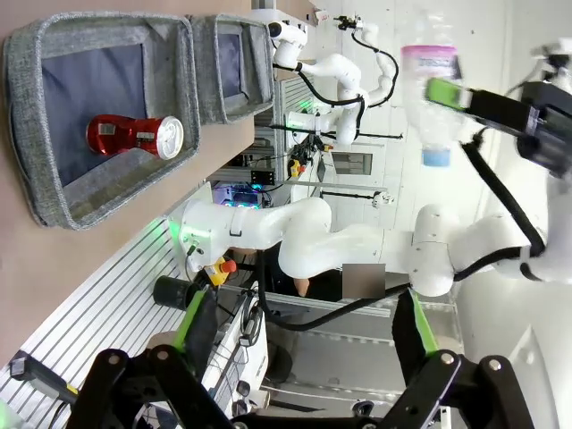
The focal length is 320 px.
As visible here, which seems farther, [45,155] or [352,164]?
[352,164]

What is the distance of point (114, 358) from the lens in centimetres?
8.9

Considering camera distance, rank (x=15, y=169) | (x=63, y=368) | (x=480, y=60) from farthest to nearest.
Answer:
(x=480, y=60) > (x=63, y=368) > (x=15, y=169)

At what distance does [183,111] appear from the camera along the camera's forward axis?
47.8 cm

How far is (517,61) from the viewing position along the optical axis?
92.11 inches

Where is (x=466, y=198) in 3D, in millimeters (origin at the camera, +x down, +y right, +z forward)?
(-221, 1978, 3281)

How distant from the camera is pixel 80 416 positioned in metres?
0.07

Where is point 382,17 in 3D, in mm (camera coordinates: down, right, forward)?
(-2042, 925, 2767)

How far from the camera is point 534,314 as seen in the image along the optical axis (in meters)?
1.92

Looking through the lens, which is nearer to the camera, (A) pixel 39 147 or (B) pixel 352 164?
(A) pixel 39 147

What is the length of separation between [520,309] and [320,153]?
2.17m

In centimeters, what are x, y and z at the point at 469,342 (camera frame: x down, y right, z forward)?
(135.1, 194.2, 297.9)

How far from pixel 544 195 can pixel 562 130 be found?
2449mm

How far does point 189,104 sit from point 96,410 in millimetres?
477

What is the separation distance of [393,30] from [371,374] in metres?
3.45

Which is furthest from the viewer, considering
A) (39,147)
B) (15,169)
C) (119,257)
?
(119,257)

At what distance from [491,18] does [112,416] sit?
148.16 inches

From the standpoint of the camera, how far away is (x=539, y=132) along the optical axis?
0.799 ft

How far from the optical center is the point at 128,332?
2.176 feet

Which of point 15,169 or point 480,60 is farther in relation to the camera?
point 480,60

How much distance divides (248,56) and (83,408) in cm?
83.0

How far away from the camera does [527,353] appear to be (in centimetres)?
186.1

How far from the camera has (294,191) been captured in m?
2.02
